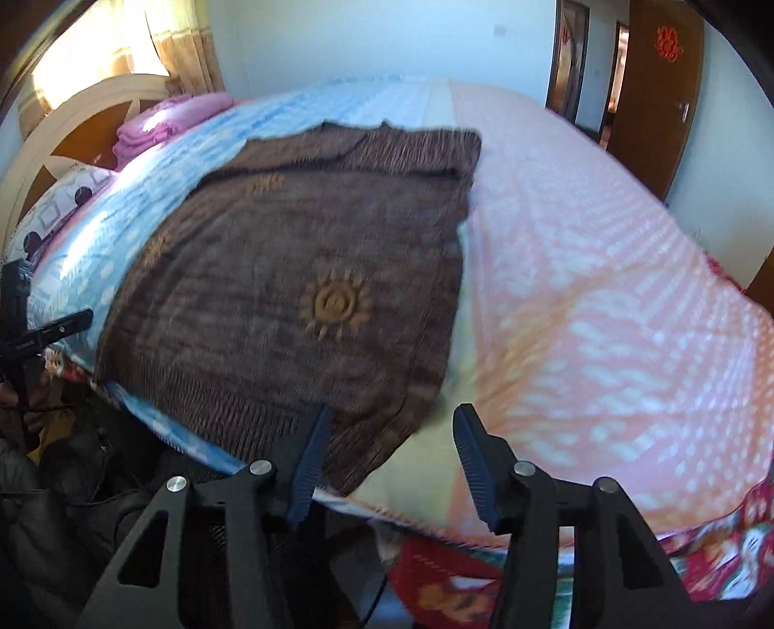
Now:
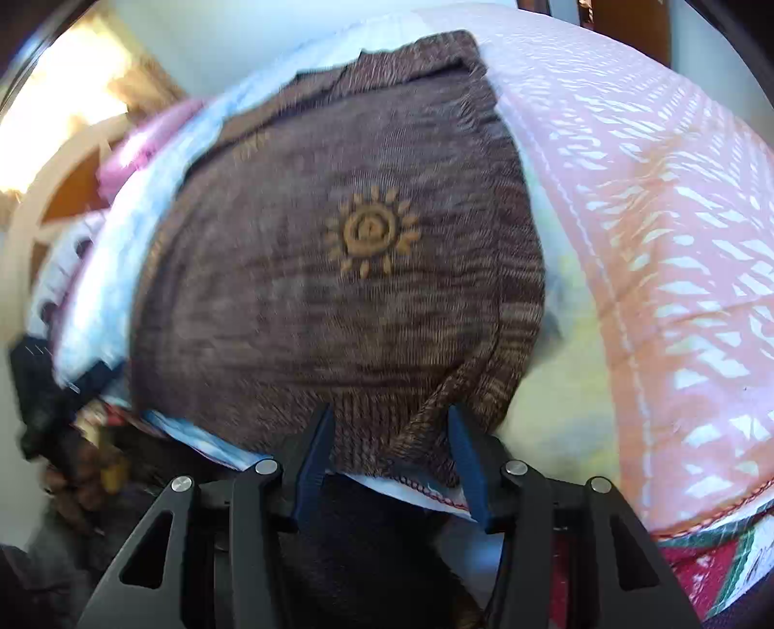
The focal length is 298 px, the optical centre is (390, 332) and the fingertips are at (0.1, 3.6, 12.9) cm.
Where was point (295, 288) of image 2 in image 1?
[270, 329]
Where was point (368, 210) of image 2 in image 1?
[338, 287]
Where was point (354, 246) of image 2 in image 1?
[320, 312]
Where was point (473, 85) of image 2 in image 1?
[454, 200]
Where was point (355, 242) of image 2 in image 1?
[322, 309]
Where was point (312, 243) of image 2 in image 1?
[291, 299]
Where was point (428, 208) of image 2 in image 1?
[380, 299]
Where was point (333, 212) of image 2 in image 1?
[313, 279]
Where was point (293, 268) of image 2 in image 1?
[272, 313]
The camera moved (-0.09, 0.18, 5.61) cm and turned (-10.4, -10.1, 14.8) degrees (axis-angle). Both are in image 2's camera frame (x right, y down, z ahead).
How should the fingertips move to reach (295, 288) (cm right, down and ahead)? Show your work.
In image 1: (270, 329)
Lens distortion: too large to triangulate
Depth: about 15.8 cm
Right of the camera: about -5.3 cm
Down from the camera: about -2.5 cm
Offset = (right, down, depth) - fingertips = (-5.3, -2.5, 15.8) - (0.1, 3.6, 12.9) = (-5.4, -6.1, 2.9) cm
Between the fingers? no
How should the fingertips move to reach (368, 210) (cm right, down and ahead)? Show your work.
In image 1: (338, 287)
Lens distortion: too large to triangulate
Depth: about 15.6 cm
Right of the camera: about -1.2 cm
Down from the camera: about -6.8 cm
Offset = (right, down, depth) - fingertips = (-1.2, -6.8, 15.6) - (0.1, 3.6, 12.9) = (-1.3, -10.4, 2.7) cm
Between the fingers? no
